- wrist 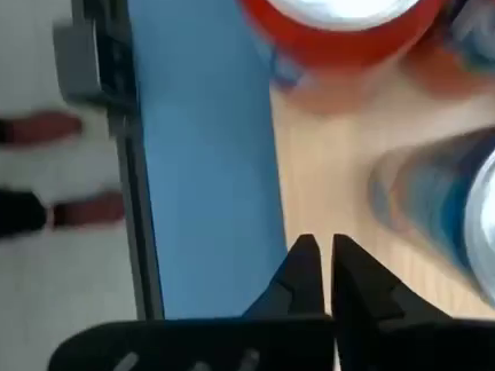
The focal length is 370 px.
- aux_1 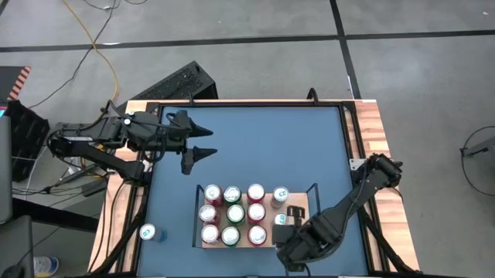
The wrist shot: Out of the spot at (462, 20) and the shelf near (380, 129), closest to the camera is the spot at (462, 20).
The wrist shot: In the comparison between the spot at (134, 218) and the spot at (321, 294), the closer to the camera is the spot at (321, 294).
